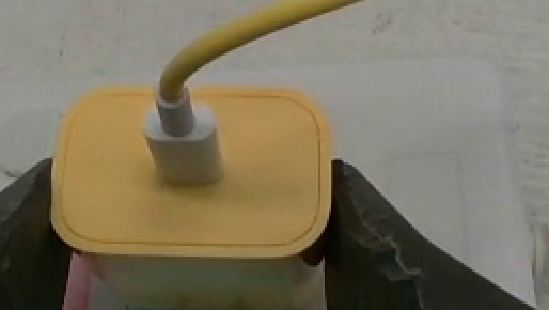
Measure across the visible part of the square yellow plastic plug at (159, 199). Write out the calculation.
True span ≈ 4.1 cm
Edges: (52, 199), (330, 199)
Span in the image = 330 − 52 = 278 px
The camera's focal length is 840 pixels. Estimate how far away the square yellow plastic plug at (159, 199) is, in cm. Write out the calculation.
Depth = focal length × true span / span in the image = 840 × 4.1 / 278 = 12.4 cm
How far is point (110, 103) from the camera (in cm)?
13.4
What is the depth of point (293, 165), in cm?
12.7
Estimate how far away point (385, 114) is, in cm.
18.7
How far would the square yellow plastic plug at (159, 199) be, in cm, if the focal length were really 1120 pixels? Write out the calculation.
Depth = focal length × true span / span in the image = 1120 × 4.1 / 278 = 16.5 cm
